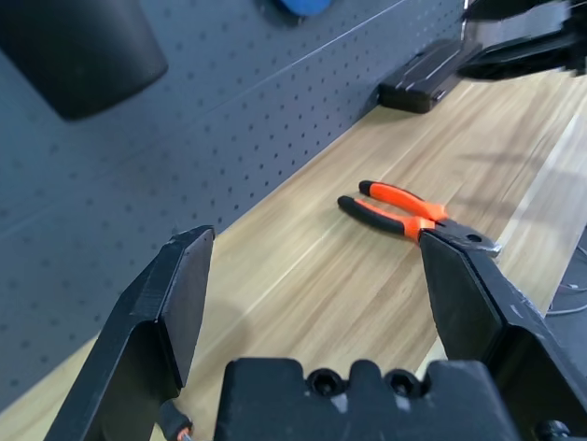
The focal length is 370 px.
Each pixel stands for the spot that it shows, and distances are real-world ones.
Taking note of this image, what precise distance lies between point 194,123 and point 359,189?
185 mm

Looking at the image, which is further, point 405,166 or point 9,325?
point 405,166

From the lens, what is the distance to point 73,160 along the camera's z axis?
25.9cm

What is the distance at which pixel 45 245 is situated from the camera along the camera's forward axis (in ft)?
0.864

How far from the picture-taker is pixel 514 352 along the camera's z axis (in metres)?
0.081

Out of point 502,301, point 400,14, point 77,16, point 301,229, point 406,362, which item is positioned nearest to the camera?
point 502,301

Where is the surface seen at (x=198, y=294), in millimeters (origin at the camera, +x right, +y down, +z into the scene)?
(-29, 22, 112)

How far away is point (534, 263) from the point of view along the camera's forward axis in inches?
11.68

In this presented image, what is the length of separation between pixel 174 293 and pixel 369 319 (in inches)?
8.77

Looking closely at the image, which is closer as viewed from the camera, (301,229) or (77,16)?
(77,16)

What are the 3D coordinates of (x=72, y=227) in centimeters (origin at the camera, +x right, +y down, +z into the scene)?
(-16.6, 0.5, 27.4)

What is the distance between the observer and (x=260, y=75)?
35.4 cm

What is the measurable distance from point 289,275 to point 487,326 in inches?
10.10

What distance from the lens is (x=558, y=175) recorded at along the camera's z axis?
0.369 m

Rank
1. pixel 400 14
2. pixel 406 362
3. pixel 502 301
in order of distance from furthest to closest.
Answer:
pixel 400 14 → pixel 406 362 → pixel 502 301

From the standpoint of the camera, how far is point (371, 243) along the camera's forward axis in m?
0.347

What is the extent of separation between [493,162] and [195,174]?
12.40 inches

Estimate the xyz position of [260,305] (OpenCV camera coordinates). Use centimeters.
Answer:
(-2.8, 7.2, 31.6)

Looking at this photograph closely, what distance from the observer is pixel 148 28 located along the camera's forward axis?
17.1 centimetres

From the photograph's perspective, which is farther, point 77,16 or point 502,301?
point 77,16

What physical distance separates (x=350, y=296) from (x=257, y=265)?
9.5cm

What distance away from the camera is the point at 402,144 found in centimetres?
45.8

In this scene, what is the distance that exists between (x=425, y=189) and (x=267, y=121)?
0.589ft
